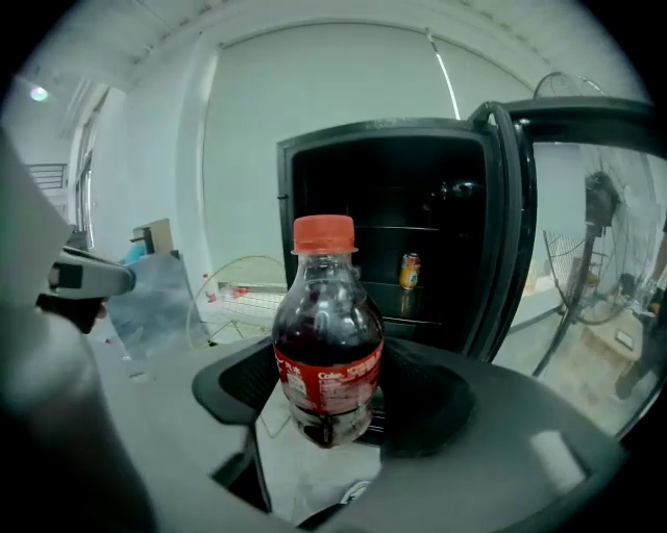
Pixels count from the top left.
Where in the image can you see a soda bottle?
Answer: (325, 333)
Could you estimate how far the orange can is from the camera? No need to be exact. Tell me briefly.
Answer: I'd estimate 46 cm.
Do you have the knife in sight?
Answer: Nope.
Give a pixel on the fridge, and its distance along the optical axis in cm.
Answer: (389, 197), 47 cm
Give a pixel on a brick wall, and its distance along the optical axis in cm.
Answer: There isn't a brick wall in this view.
